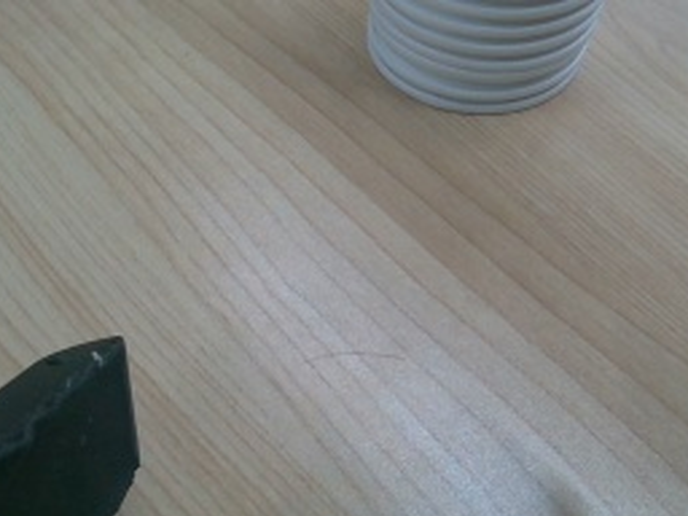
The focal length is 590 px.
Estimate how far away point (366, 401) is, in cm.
13.6
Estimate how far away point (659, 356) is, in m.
0.142
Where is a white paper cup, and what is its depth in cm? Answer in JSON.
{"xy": [482, 57], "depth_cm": 16.5}
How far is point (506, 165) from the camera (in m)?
0.172
